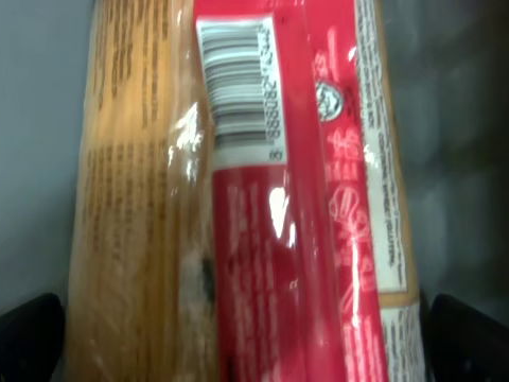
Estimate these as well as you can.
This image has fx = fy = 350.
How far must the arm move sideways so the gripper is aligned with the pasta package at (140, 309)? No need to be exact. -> left by 2 centimeters
